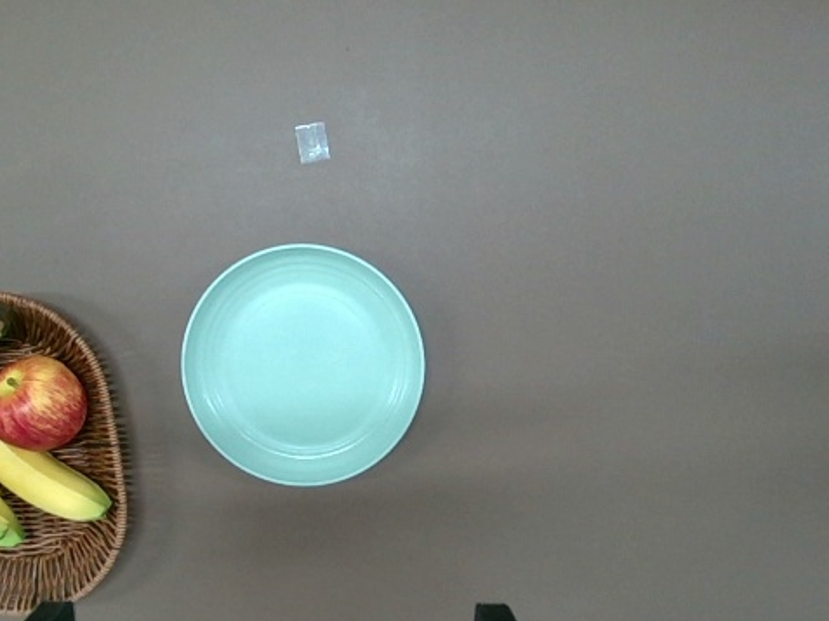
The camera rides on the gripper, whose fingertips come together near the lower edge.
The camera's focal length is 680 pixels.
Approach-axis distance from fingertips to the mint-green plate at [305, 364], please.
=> 405 mm
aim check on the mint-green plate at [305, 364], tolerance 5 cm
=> yes
